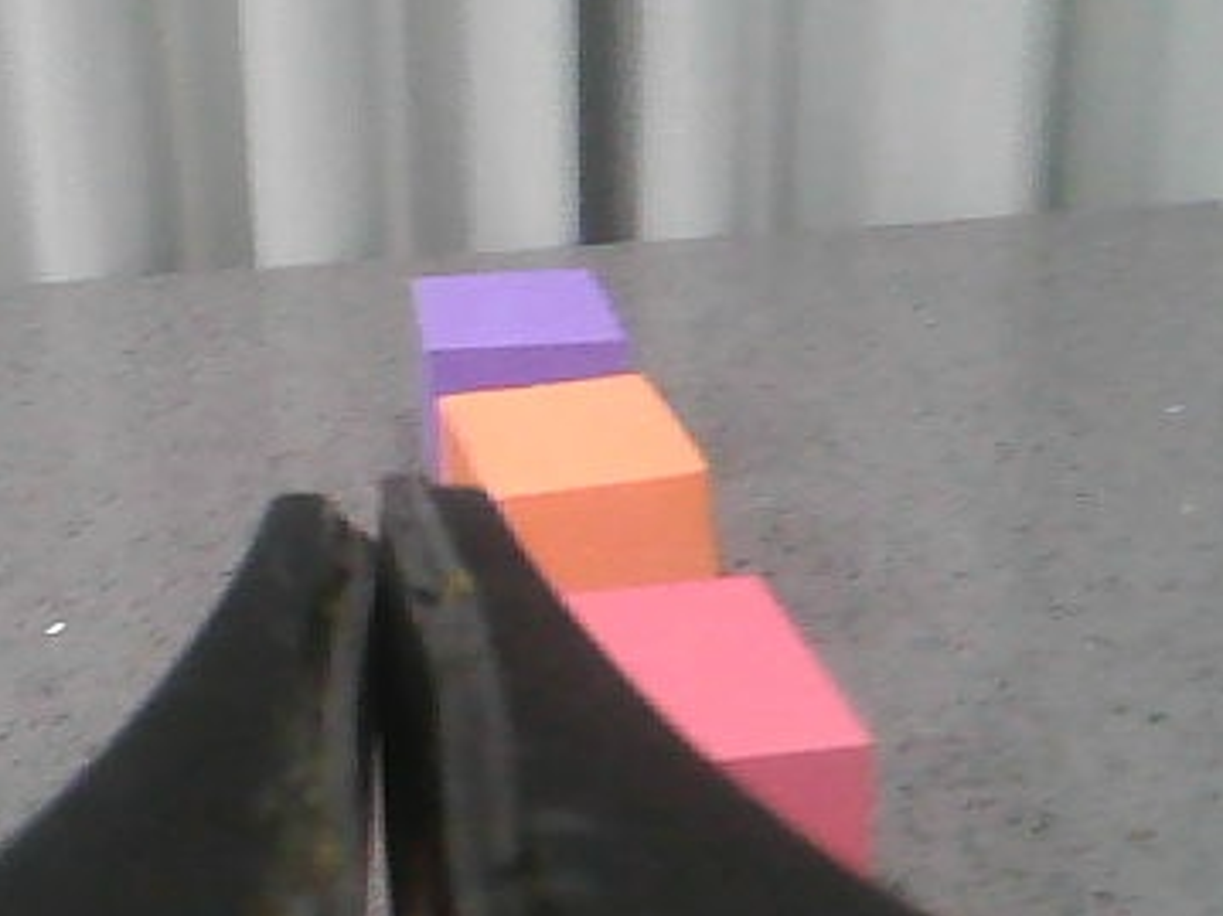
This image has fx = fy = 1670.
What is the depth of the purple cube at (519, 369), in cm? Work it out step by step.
Actual span ~ 6.2 cm
Opposite edges: (425, 376), (629, 362)
Span in the image = sqrt((629 - 425)**2 + (376 - 362)**2) = 204 px
Depth = focal length * actual span / span in the image = 1670 * 6.2 / 204 = 50.8 cm
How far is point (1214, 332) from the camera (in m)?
0.63
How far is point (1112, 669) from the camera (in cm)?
43.7
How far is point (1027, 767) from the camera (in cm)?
40.2
